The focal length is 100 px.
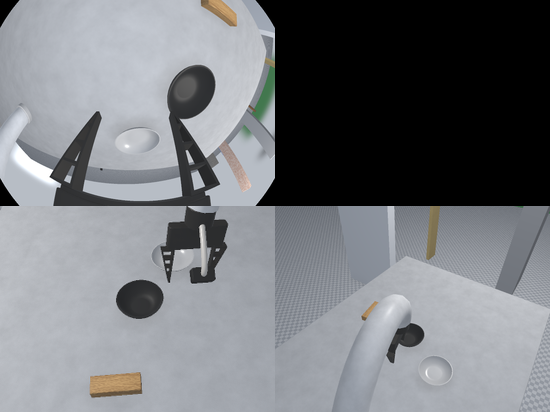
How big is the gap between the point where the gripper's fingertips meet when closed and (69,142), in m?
0.336

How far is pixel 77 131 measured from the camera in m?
0.271

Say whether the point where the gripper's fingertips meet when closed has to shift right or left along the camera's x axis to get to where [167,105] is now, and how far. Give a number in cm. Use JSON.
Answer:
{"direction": "right", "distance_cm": 8.3}

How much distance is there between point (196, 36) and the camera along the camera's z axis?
158mm

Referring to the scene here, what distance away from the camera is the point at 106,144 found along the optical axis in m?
0.315

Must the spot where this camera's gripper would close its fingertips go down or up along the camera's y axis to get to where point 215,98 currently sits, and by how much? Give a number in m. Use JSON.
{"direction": "up", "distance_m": 0.032}

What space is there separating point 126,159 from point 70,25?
49.9 cm

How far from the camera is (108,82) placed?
0.660 feet

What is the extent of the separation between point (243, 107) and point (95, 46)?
74.3 cm

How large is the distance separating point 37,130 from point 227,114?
34.75 inches

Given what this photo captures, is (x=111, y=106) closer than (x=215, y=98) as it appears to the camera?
Yes

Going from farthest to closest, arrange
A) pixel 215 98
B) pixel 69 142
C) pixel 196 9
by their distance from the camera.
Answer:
pixel 69 142
pixel 215 98
pixel 196 9

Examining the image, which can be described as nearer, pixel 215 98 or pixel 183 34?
pixel 183 34

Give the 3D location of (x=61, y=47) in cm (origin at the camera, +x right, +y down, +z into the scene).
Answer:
(-16.6, -12.1, 14.0)

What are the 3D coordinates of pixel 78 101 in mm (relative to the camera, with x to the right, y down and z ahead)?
(-148, -4, 215)

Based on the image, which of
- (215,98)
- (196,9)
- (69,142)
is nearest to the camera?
(196,9)

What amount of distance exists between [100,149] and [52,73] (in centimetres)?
31.1

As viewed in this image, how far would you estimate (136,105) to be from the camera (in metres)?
0.239

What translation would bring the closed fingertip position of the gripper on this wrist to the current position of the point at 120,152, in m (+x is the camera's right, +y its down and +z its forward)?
(-0.062, 0.182, 0.212)

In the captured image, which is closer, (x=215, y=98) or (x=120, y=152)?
(x=215, y=98)

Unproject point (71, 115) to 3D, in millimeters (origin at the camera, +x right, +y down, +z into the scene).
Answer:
(-191, 36, 235)

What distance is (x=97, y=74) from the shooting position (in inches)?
7.40

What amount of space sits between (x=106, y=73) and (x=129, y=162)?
0.417 metres

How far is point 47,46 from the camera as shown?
0.423ft

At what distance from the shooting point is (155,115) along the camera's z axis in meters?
0.265

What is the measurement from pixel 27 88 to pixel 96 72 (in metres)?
0.262

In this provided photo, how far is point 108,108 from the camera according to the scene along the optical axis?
236 mm
